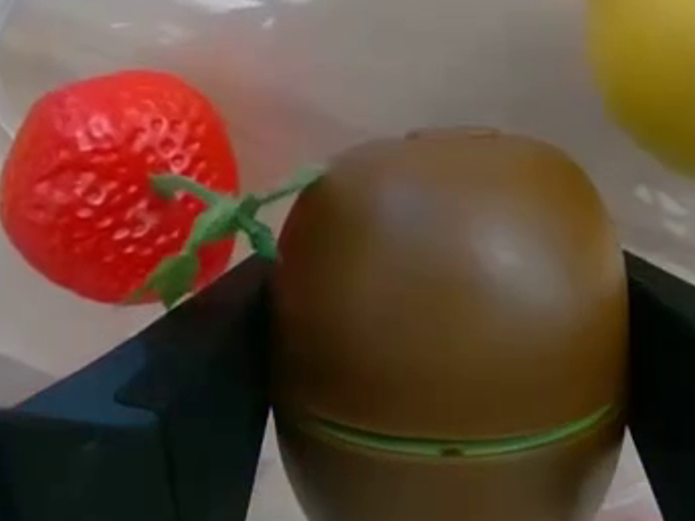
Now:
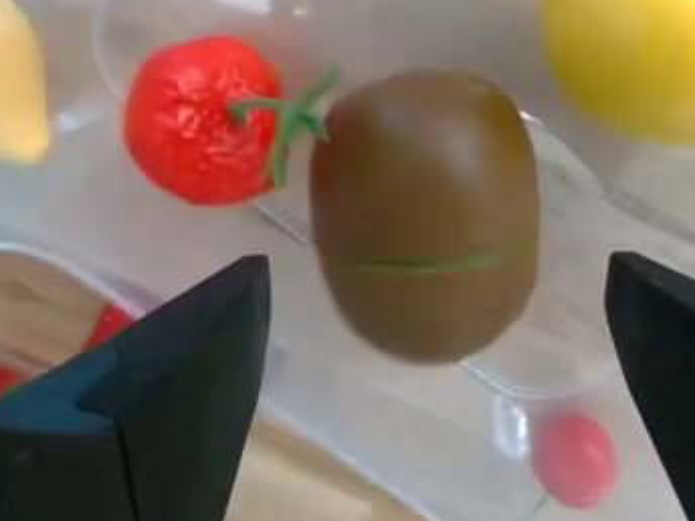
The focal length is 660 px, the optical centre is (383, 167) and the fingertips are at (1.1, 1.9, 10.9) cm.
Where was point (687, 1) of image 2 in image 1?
out of view
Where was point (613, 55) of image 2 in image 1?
out of view
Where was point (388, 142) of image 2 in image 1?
[394, 245]
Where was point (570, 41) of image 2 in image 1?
[635, 53]
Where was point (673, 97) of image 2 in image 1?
out of view
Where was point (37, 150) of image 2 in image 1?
out of view
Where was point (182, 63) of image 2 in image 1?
[85, 112]
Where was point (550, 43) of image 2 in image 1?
[603, 56]
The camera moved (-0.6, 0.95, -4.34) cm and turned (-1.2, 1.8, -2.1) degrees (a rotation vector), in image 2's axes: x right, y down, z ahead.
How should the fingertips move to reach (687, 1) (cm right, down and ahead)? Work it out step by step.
Match in image 1: out of view, so can't triangulate
Estimated depth ≈ 12.1 cm
Right of the camera = (x - centre x) · depth / focal length = (687 - 383) · 12.1 / 660 = 5.6 cm
Down from the camera = (y - centre y) · depth / focal length = (1 - 167) · 12.1 / 660 = -3.0 cm
From the fingertips = (right, down, depth) - fingertips = (5.6, -3.0, 12.1) - (1.1, 1.9, 10.9) = (4.5, -4.9, 1.2) cm
Between the fingers? no
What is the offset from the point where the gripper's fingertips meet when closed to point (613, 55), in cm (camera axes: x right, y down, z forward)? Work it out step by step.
Match in image 1: out of view, so can't triangulate
Estimated depth ≈ 12.9 cm
Right of the camera = (x - centre x) · depth / focal length = (613 - 383) · 12.9 / 660 = 4.5 cm
Down from the camera = (y - centre y) · depth / focal length = (55 - 167) · 12.9 / 660 = -2.2 cm
From the fingertips = (right, down, depth) - fingertips = (4.5, -2.2, 12.9) - (1.1, 1.9, 10.9) = (3.4, -4.1, 2.0) cm
Between the fingers? no
